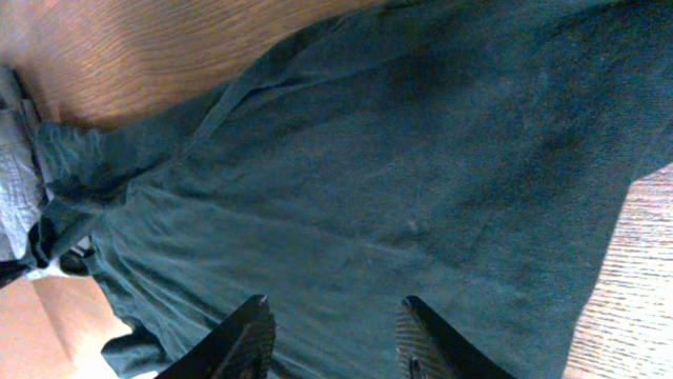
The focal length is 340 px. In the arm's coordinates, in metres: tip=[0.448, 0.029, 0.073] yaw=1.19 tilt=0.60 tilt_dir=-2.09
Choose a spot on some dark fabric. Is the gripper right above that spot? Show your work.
Dark fabric: at (414, 158)
Spot straight below the gripper: (431, 215)
Offset right in the picture ~ -0.010 m
Offset up in the picture ~ 0.026 m
Picture right, in the arm's axes = (cos(yaw), sin(yaw)) = (cos(1.19), sin(1.19)) = (0.372, 0.928)
Picture up, in the arm's axes = (-sin(yaw), cos(yaw)) = (-0.928, 0.372)
Move = offset right * picture right + offset up * picture up = -0.010 * (0.372, 0.928) + 0.026 * (-0.928, 0.372) = (-0.028, 0.000) m
New position = tip + move = (0.448, 0.029) + (-0.028, 0.000) = (0.420, 0.029) m
Length of the move = sqrt((-0.028)**2 + 0.000**2) = 0.028 m
Lined up (within 0.02 m)? 0.028 >= 0.02, so no
